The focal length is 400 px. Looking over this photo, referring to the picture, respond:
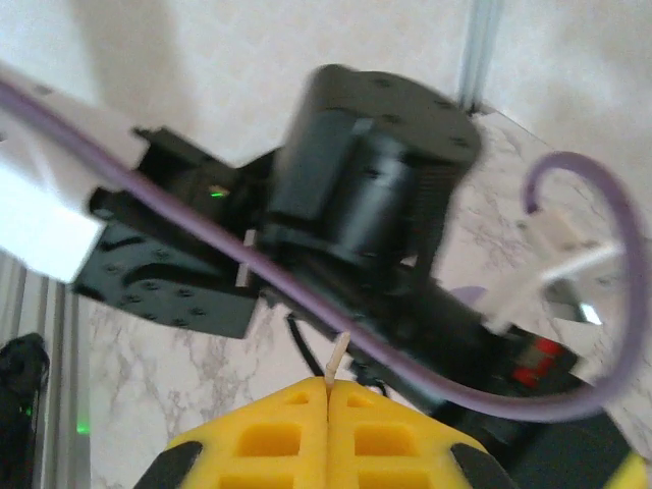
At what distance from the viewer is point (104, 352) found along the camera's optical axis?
1.447 ft

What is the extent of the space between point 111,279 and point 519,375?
163 millimetres

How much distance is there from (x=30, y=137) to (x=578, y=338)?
47.0cm

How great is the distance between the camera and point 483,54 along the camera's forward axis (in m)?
0.685

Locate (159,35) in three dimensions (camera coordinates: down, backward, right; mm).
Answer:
(-265, -494, -207)

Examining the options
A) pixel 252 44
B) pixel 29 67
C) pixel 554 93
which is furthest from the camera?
pixel 554 93

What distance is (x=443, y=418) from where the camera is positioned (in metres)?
0.171

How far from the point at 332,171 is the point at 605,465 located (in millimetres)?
164

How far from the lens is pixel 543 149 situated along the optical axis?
0.626m

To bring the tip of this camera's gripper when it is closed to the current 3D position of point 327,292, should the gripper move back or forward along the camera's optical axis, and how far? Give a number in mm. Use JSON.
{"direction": "forward", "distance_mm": 71}

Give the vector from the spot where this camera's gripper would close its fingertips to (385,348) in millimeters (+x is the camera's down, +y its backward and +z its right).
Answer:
(3, -63, 23)

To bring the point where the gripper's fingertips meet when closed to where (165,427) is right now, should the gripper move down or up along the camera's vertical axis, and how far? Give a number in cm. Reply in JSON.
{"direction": "down", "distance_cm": 13.6}

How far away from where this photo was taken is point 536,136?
2.135 feet

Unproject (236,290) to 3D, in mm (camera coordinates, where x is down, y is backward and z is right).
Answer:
(18, -165, -36)

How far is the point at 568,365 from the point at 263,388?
30.7 cm

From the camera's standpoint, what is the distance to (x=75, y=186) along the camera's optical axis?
0.141 metres

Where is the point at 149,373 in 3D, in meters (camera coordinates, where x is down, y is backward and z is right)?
(0.132, -0.420, -0.186)

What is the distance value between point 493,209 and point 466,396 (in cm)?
45.0

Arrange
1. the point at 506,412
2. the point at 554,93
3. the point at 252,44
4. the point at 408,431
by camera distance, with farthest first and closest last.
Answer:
the point at 554,93, the point at 252,44, the point at 506,412, the point at 408,431

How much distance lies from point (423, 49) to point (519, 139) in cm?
21.6

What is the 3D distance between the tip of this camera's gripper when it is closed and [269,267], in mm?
72

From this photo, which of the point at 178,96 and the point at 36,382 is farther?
the point at 178,96

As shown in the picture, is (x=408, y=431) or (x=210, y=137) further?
(x=210, y=137)

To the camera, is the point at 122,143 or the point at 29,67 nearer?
the point at 122,143

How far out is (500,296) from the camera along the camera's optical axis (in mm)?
186

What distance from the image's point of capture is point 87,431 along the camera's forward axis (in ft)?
1.264

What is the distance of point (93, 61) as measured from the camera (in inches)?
19.08
